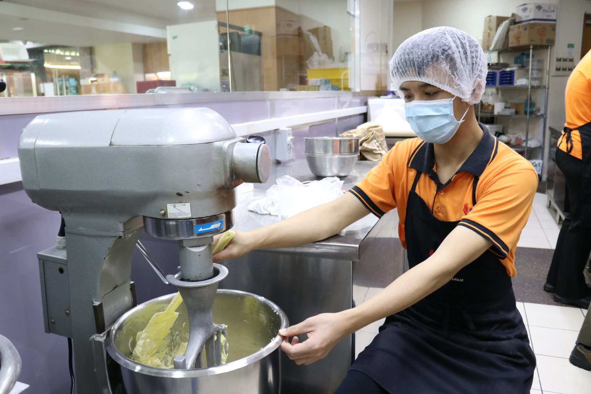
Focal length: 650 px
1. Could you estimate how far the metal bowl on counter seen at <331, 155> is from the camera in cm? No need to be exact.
The distance from the camera to the metal bowl on counter seen at <331, 155> is 257 centimeters.
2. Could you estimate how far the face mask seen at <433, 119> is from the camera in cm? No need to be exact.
The distance from the camera to the face mask seen at <433, 119> is 181 centimeters.
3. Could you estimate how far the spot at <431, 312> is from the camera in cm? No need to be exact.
The distance from the camera to the spot at <431, 312> is 186 centimeters.
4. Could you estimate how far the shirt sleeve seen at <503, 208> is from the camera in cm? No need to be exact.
The distance from the camera to the shirt sleeve seen at <503, 208> is 172 centimeters.
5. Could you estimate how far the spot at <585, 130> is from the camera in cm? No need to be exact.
The distance from the camera to the spot at <585, 130> is 315 centimeters.
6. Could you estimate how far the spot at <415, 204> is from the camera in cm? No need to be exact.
The distance from the camera to the spot at <415, 204> is 191 centimeters.
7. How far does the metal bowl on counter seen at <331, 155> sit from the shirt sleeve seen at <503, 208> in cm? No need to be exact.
The 3D distance between the shirt sleeve seen at <503, 208> and the metal bowl on counter seen at <331, 155> comes to 96 centimeters.
